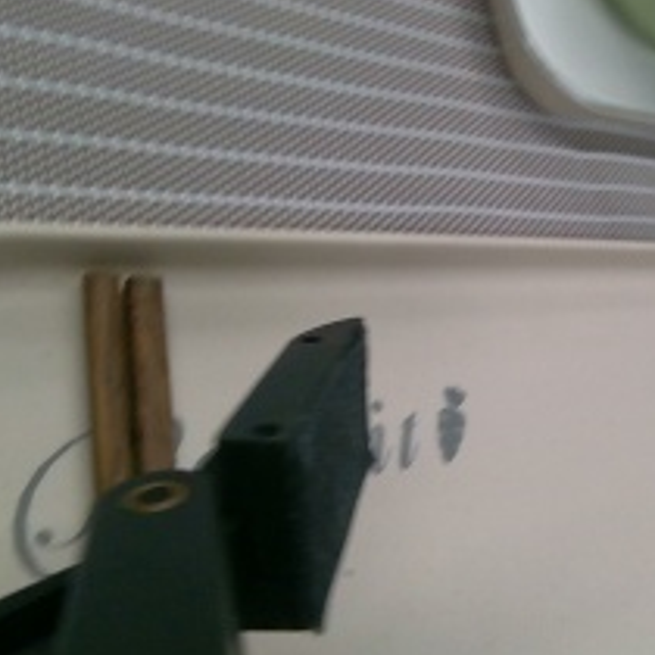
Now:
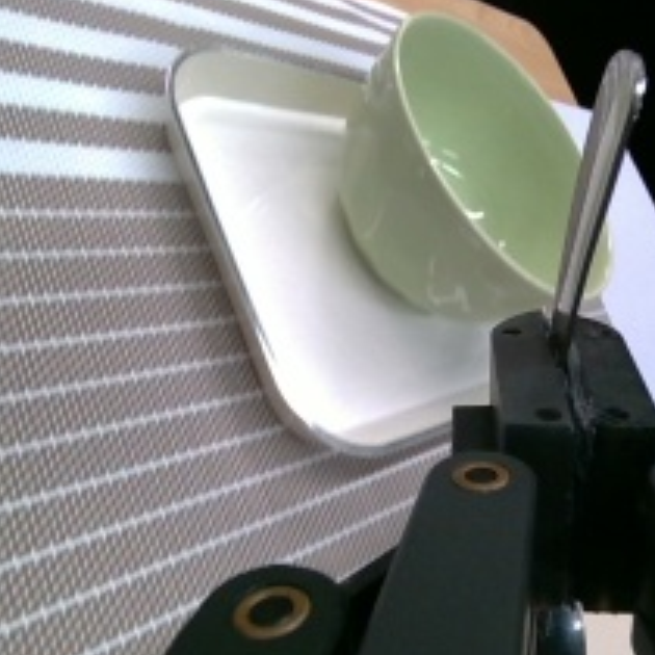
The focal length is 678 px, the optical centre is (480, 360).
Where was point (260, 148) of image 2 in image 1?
out of view
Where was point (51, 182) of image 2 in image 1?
out of view
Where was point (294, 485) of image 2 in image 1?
[518, 128]
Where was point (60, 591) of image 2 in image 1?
[330, 113]
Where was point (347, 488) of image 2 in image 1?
[563, 152]
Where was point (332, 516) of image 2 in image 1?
[546, 165]
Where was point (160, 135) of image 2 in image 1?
out of view
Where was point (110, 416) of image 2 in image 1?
[379, 17]
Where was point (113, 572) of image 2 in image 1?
[369, 120]
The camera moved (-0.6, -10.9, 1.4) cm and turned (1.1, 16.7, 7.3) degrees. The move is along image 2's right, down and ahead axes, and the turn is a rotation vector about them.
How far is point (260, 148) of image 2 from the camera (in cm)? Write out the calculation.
In image 1: out of view, so can't triangulate
Depth ≈ 24.9 cm
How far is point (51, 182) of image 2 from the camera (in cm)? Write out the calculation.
In image 1: out of view, so can't triangulate
Depth ≈ 18.9 cm
